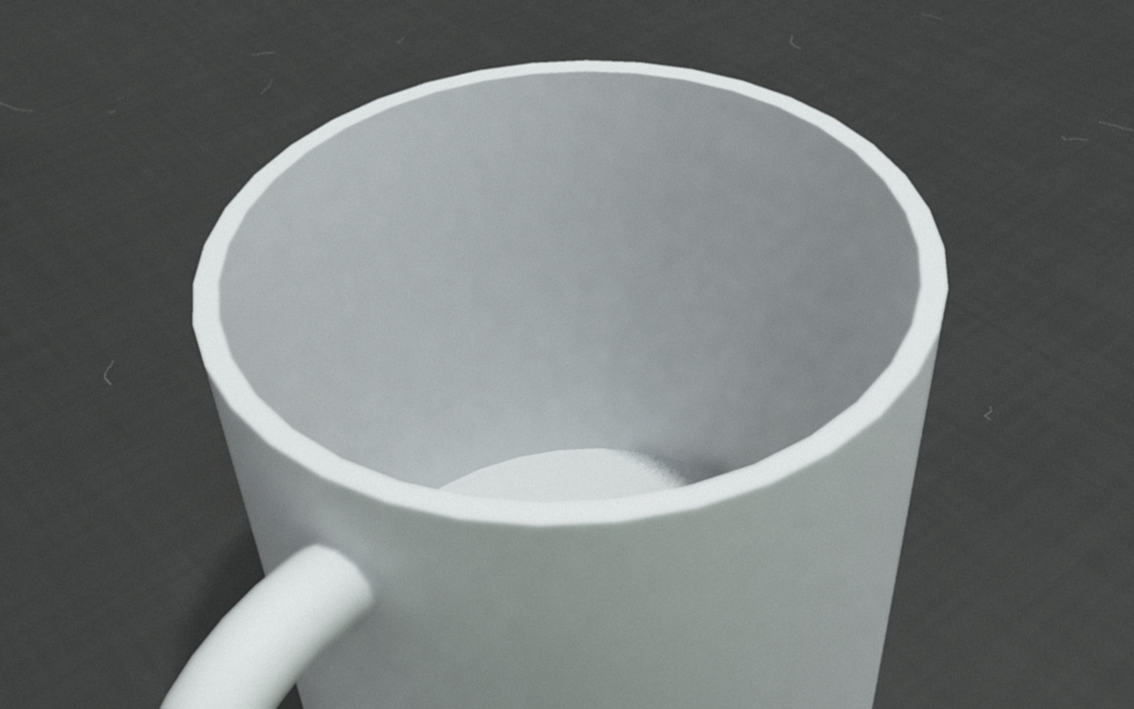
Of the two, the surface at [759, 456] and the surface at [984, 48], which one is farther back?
surface at [984, 48]

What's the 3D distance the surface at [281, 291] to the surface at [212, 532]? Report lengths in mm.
73

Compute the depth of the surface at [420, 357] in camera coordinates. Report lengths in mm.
226

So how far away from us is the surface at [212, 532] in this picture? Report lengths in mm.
246

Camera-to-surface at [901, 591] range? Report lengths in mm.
230

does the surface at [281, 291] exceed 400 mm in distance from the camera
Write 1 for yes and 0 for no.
0

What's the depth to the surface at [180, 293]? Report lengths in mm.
299

